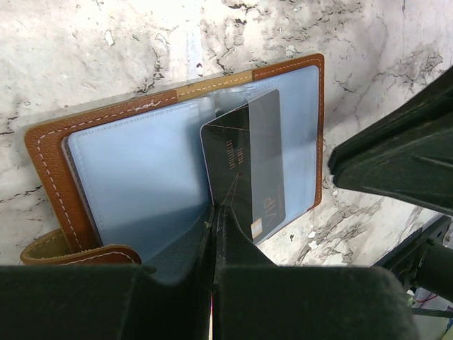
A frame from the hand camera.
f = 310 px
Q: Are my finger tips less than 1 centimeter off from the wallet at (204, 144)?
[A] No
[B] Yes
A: [A] No
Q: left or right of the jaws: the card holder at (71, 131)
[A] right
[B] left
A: [B] left
